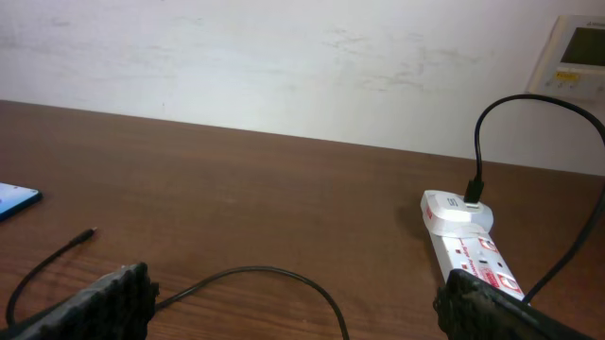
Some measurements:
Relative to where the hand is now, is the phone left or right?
Left.
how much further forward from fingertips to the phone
254 mm.
